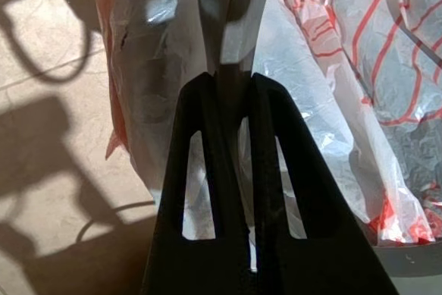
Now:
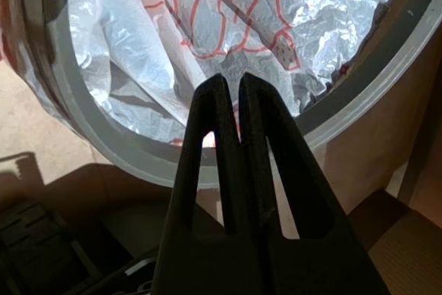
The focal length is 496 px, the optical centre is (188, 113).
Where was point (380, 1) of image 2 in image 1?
out of view
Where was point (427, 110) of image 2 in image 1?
out of view
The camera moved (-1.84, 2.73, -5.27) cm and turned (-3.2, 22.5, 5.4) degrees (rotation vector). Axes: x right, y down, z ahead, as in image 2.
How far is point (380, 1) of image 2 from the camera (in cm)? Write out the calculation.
In image 1: out of view, so can't triangulate
Depth by eye ≈ 28.5 cm
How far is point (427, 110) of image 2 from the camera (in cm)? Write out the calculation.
In image 1: out of view, so can't triangulate
Depth by eye ≈ 117.9 cm
